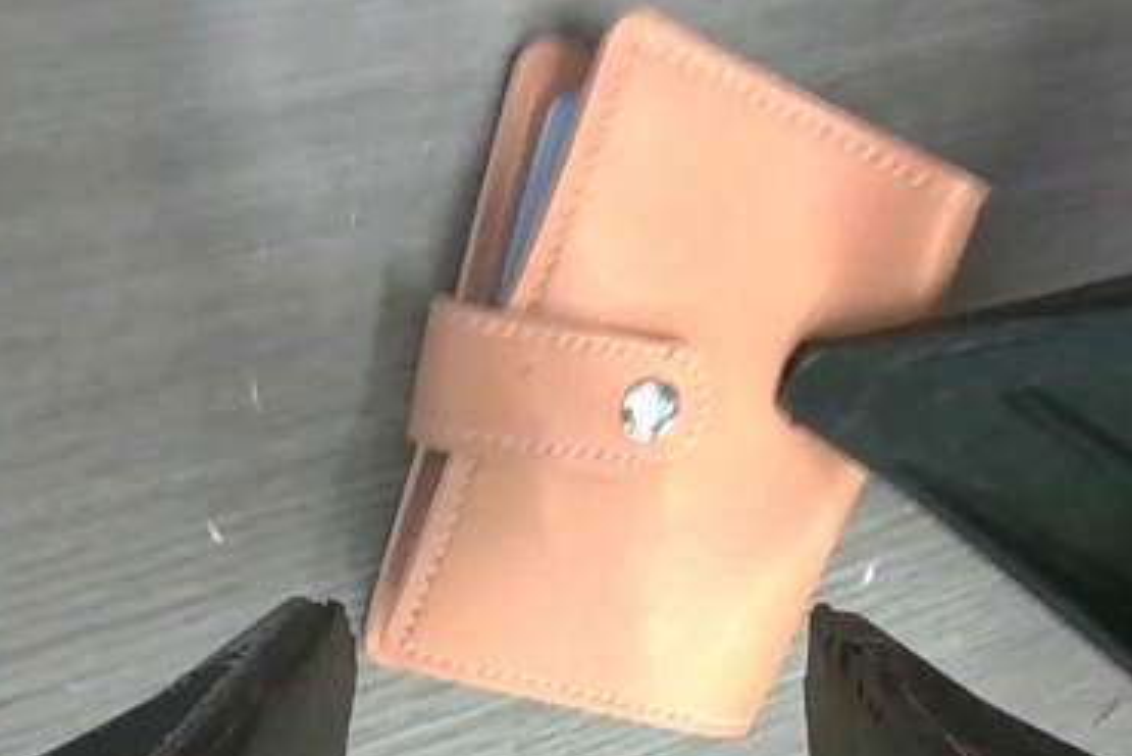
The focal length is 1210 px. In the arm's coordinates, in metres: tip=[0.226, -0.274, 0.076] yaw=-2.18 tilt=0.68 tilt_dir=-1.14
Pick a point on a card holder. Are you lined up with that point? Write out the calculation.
Card holder: pixel (616, 521)
Going straight down, the gripper lands at: (478, 535)
Error right in the image ≈ 0.022 m
Error up in the image ≈ 0.001 m
Image right, in the arm's axes = (cos(yaw), sin(yaw)) = (cos(-2.18), sin(-2.18)) = (-0.572, -0.820)
Image up, in the arm's axes = (-sin(yaw), cos(yaw)) = (0.820, -0.572)
Move = error right × image right + error up × image up = 0.022 × (-0.572, -0.820) + 0.001 × (0.820, -0.572) = (-0.012, -0.019) m
Goal = tip + move = (0.226, -0.274) + (-0.012, -0.019) = (0.214, -0.293) m
Distance to move = √((-0.012)² + (-0.019)²) = 0.022 m
Lined up (within 0.02 m)? 0.022 ≥ 0.02, so no
